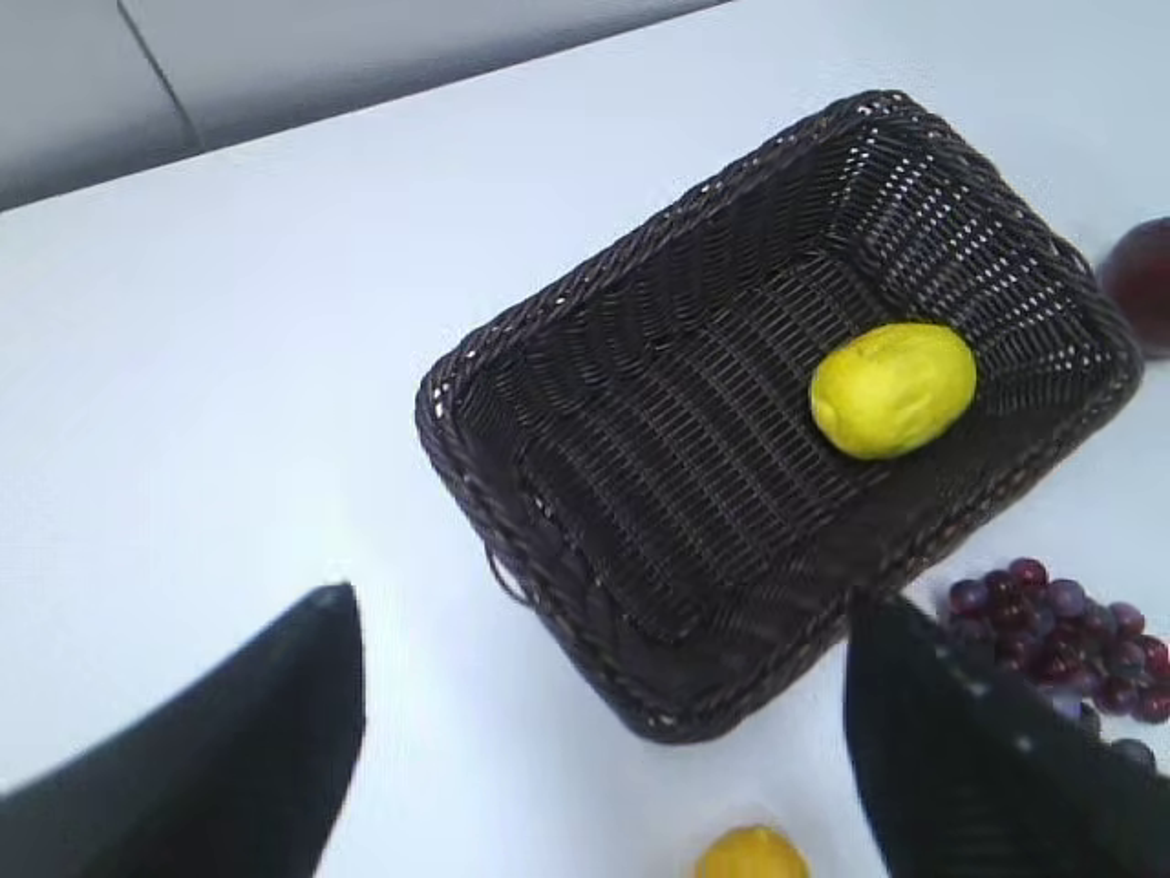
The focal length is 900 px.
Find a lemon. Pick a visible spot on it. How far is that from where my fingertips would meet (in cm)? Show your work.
Where the fingertips would meet: pixel (605, 674), depth ≈ 12.0 cm
Lemon: pixel (894, 388), depth ≈ 46.3 cm
Ahead = object depth - fingertip depth = 46.3 - 12.0 = 34.3 cm
Right of the fingertips ≈ 15.6 cm
Down from the fingertips ≈ -4.6 cm
Straight-line distance = √(ahead² + right² + down²) = √(34.3² + 15.6² + (-4.6)²) = 38.0 cm
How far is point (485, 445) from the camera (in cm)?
44.7
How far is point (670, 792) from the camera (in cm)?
44.9
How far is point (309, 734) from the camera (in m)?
0.100
